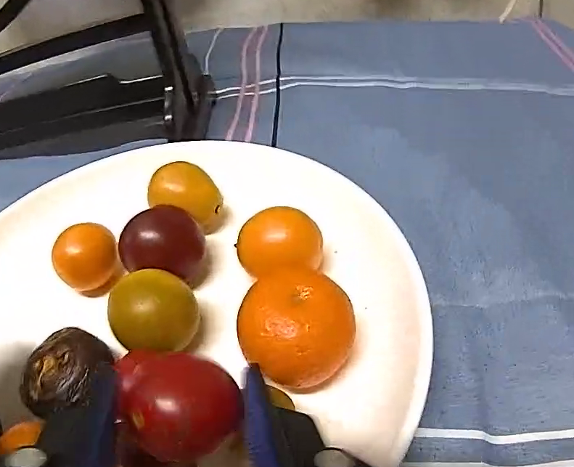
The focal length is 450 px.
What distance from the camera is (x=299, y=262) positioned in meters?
0.191

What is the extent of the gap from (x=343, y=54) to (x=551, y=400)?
1.179 ft

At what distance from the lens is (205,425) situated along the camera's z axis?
9.8 cm

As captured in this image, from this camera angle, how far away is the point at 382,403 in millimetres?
147

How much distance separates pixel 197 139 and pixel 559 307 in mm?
256

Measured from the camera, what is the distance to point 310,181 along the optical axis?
232mm

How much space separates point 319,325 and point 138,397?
7.2 centimetres

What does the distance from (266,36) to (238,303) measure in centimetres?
36.1

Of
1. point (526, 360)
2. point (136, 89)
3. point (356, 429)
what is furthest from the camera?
point (136, 89)

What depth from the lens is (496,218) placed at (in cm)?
23.6

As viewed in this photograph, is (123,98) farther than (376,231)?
Yes

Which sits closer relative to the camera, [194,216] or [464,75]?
[194,216]

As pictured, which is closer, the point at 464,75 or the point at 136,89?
the point at 136,89

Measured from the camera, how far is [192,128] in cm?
30.3

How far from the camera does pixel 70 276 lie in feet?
0.663

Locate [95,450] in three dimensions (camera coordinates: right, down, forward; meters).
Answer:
(-0.036, 0.043, 0.074)

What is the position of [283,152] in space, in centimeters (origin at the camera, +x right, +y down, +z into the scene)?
(-0.1, -4.4, 24.4)

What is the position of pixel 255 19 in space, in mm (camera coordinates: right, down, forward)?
(-50, -475, 915)

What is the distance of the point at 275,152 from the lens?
0.246 metres

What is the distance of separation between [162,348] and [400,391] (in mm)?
92

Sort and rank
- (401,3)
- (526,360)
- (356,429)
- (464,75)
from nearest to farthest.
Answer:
(356,429) → (526,360) → (464,75) → (401,3)

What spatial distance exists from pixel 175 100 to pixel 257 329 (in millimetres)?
182

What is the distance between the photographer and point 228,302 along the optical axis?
8.12 inches
